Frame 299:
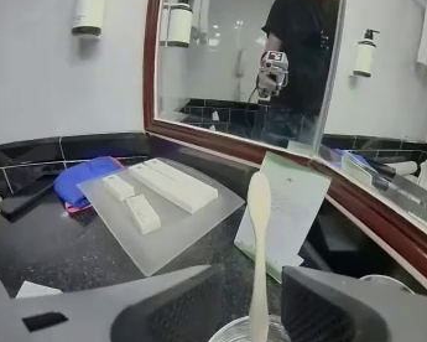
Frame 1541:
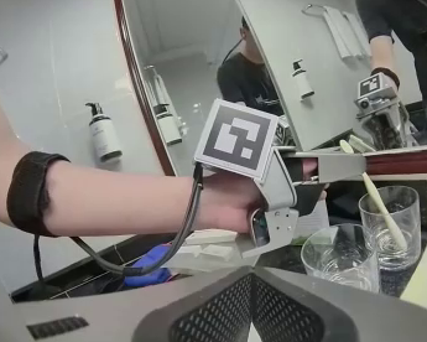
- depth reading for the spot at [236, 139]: 16.5 cm.
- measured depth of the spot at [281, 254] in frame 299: 20.5 cm.
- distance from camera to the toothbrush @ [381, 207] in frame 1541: 18.1 cm.
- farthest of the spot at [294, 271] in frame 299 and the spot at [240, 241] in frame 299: The spot at [240, 241] in frame 299.
